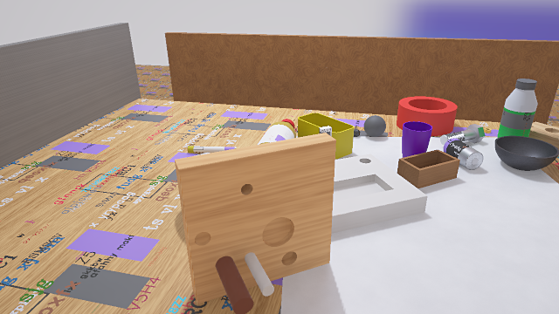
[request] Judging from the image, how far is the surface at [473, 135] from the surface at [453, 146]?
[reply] around 10.0 cm
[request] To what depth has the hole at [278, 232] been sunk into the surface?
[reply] around 0.8 cm
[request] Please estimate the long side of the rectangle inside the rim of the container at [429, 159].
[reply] around 7.2 cm
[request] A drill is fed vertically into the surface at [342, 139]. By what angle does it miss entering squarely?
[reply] around 90°
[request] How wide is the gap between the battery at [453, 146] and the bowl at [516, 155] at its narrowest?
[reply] around 2.9 cm
